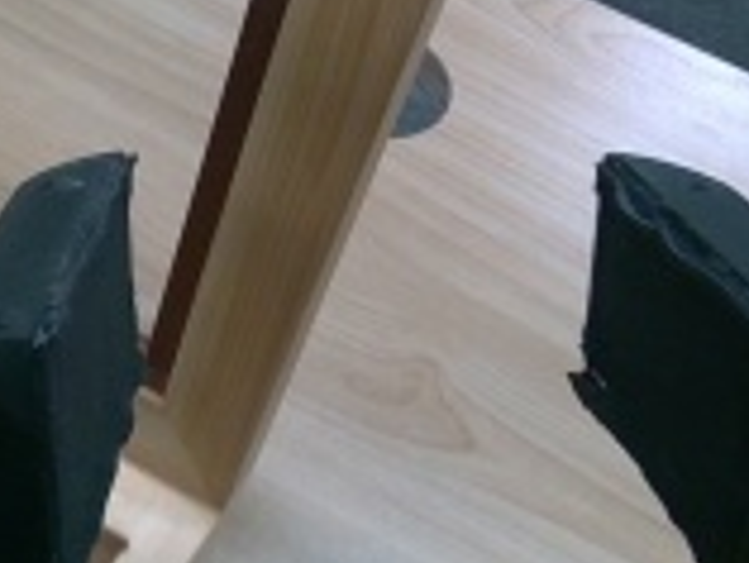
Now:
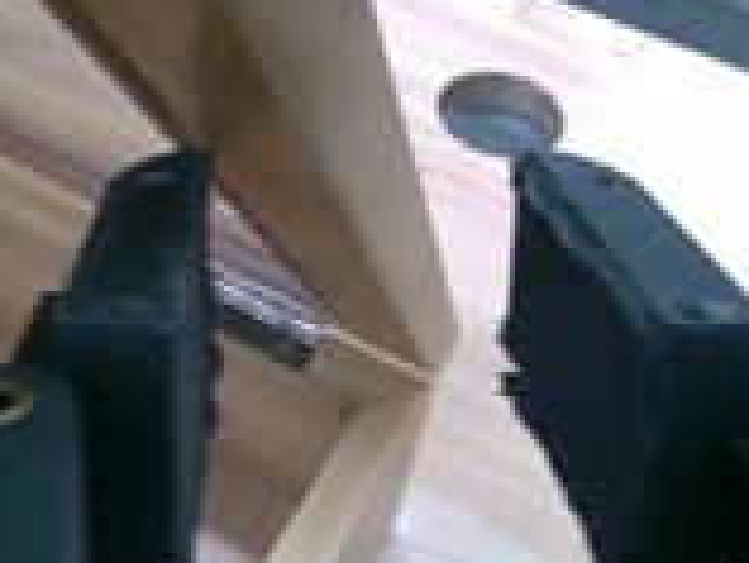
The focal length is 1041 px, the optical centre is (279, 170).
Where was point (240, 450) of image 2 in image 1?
hidden
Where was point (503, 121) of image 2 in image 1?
hidden
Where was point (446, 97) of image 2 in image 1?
hidden
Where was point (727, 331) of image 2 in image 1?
on the gripper
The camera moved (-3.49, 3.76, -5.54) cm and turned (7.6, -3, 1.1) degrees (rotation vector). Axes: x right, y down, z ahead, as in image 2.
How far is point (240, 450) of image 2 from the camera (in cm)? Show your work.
In image 1: hidden, so can't triangulate
Depth ≈ 27.9 cm
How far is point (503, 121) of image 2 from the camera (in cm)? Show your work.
In image 1: hidden, so can't triangulate
Depth ≈ 40.8 cm
